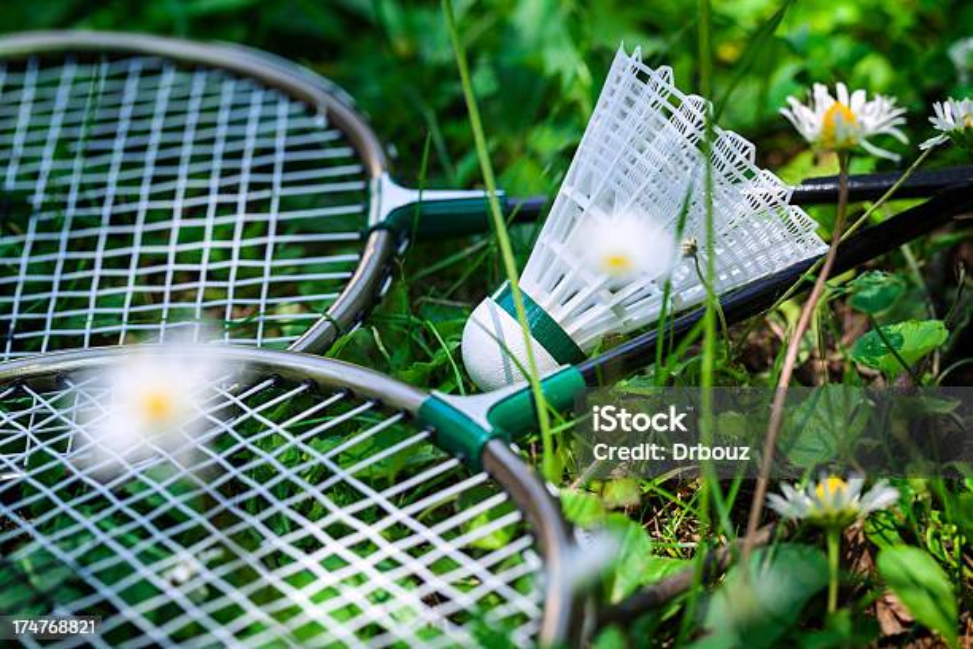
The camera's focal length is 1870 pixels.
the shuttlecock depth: 40.9 cm
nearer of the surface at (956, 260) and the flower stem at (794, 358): the flower stem at (794, 358)
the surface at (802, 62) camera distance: 53.5 cm
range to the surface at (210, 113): 54.4 cm
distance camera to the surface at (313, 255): 51.7 cm
